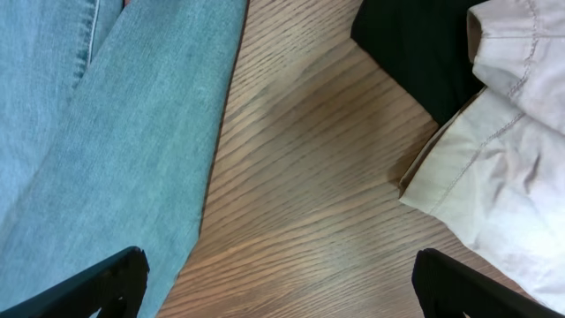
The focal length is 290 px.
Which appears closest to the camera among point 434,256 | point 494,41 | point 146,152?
point 434,256

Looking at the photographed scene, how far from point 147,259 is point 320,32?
11.06 inches

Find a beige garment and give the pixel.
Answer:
[503,159]

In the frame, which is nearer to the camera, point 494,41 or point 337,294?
point 494,41

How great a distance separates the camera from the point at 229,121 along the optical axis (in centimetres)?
25.4

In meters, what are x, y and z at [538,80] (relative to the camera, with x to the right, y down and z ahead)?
(0.140, -0.042, 0.153)

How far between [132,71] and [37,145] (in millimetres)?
128

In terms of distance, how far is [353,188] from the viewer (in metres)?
0.259

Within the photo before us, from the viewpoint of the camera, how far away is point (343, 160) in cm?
25.2

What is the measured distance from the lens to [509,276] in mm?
254

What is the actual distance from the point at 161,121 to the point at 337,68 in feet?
0.524

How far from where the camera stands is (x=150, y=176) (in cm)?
27.4

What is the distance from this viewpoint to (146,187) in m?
0.278

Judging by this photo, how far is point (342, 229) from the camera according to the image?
0.273 meters

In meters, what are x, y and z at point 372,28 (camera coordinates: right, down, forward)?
(0.069, -0.095, 0.210)

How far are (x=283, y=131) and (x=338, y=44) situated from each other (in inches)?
3.25

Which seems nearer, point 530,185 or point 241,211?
point 530,185

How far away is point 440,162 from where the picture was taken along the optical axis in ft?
0.733
